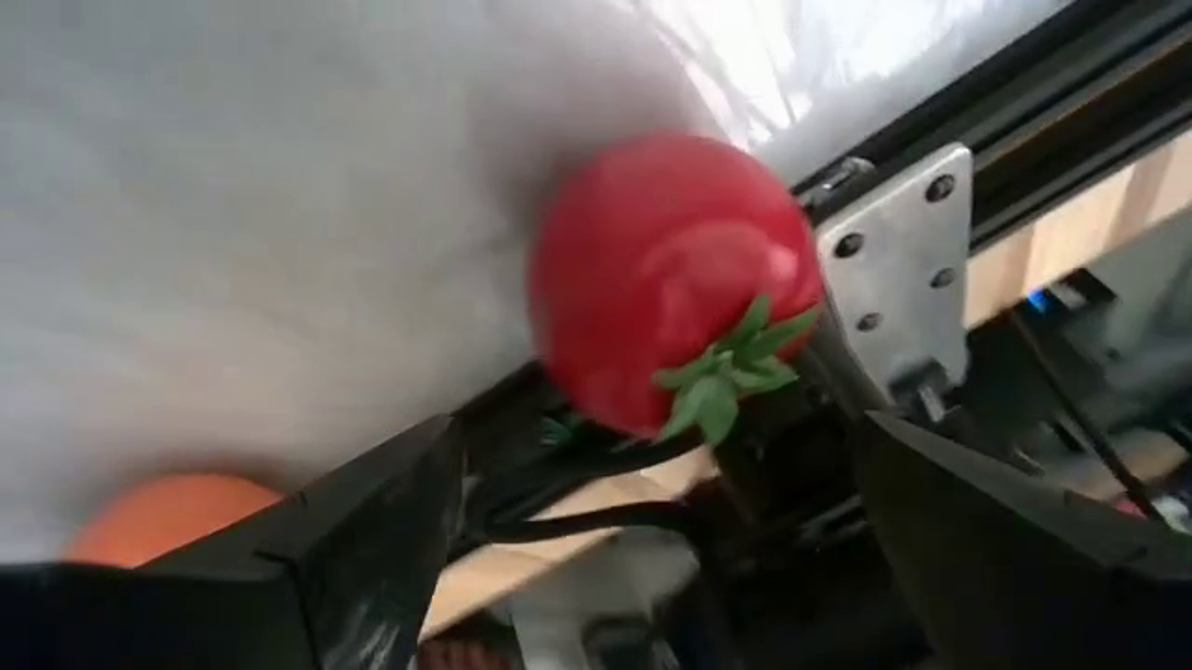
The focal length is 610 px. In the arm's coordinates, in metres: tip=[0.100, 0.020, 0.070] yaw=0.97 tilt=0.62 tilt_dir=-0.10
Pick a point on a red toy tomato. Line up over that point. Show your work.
Red toy tomato: pixel (663, 280)
Spot straight below the gripper: (598, 308)
Offset right in the picture ≈ 0.012 m
Offset up in the picture ≈ 0.008 m
Picture right, in the arm's axes = (cos(yaw), sin(yaw)) = (cos(0.97), sin(0.97)) = (0.565, 0.825)
Picture up, in the arm's axes = (-sin(yaw), cos(yaw)) = (-0.825, 0.565)
Move = offset right × picture right + offset up × picture up = 0.012 × (0.565, 0.825) + 0.008 × (-0.825, 0.565) = (0.000, 0.014) m
New position = tip + move = (0.100, 0.020) + (0.000, 0.014) = (0.100, 0.034) m
Distance to move = √(0.000² + 0.014²) = 0.014 m
Already lined up (within 0.02 m)? 0.014 < 0.02, so yes
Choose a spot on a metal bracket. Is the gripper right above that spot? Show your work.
Metal bracket: pixel (894, 252)
Spot straight below the gripper: (598, 308)
Offset right in the picture ≈ 0.117 m
Offset up in the picture ≈ -0.046 m, after correcting for the viewing angle (in raw pixels, the point is above the landing spot)
Picture right, in the arm's axes = (cos(yaw), sin(yaw)) = (cos(0.97), sin(0.97)) = (0.565, 0.825)
Picture up, in the arm's axes = (-sin(yaw), cos(yaw)) = (-0.825, 0.565)
Move = offset right × picture right + offset up × picture up = 0.117 × (0.565, 0.825) + (-0.046) × (-0.825, 0.565) = (0.104, 0.071) m
New position = tip + move = (0.100, 0.020) + (0.104, 0.071) = (0.204, 0.091) m
Distance to move = √(0.104² + 0.071²) = 0.126 m
Lined up (within 0.02 m)? 0.126 ≥ 0.02, so no
